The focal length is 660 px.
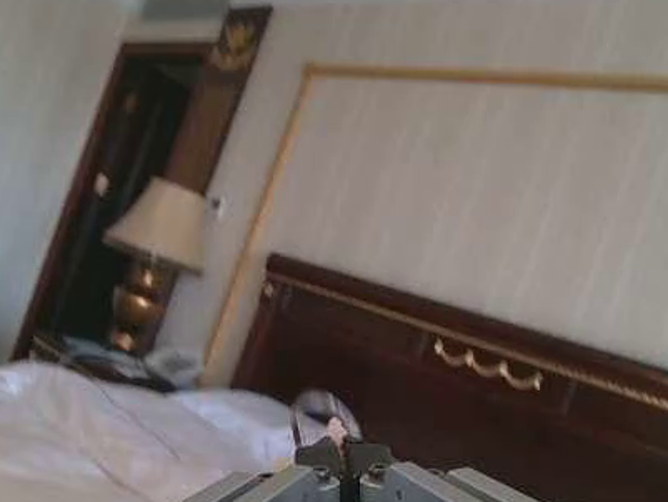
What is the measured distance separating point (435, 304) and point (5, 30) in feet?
8.84

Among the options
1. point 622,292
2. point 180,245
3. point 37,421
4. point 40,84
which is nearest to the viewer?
point 37,421

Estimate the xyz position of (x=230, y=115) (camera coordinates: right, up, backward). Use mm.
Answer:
(-476, 613, -3051)

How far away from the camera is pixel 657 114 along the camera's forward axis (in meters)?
1.95

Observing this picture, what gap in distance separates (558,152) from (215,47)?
183.8 centimetres

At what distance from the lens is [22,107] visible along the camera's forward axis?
3488 millimetres

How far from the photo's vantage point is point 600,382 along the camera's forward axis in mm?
1759

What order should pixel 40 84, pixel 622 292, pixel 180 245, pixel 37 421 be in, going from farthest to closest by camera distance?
1. pixel 40 84
2. pixel 180 245
3. pixel 622 292
4. pixel 37 421

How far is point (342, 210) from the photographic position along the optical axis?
252.1 centimetres

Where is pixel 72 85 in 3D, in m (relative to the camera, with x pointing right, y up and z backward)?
(-1.463, 0.918, -3.678)

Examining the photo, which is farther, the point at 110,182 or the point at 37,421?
the point at 110,182

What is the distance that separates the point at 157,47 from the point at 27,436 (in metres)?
2.74

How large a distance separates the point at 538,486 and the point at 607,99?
115.5 cm

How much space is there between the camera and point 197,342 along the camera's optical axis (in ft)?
9.11

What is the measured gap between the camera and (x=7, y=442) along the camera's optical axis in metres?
1.20

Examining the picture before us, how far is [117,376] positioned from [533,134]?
5.275 feet

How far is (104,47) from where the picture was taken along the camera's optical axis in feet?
12.42

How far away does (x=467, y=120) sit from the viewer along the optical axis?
7.587 ft

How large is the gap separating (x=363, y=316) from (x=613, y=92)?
1.03 metres

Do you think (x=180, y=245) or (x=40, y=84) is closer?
(x=180, y=245)

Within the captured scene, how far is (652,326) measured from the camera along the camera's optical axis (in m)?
1.78

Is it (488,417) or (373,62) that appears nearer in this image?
(488,417)

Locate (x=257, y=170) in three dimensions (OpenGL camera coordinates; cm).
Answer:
(-33.2, 34.0, -285.5)
